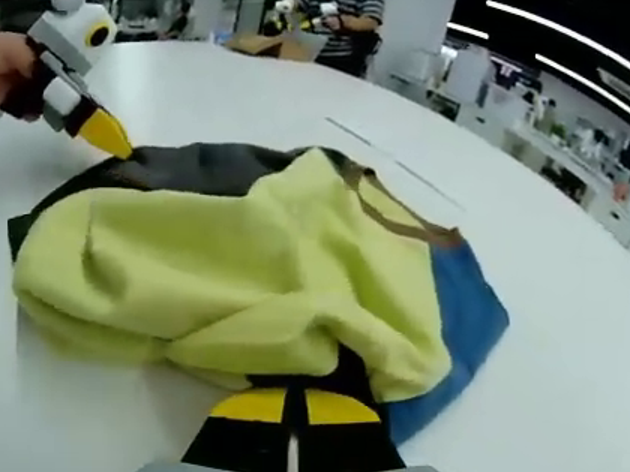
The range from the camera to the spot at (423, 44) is 250.5 cm.
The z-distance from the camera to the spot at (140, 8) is 355.4 cm.
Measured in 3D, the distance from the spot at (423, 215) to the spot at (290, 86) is 54.2 cm.
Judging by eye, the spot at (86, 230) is 11.1 cm from the camera.
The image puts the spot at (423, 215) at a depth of 31.4 cm.
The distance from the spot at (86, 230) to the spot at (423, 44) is 322.5 cm.
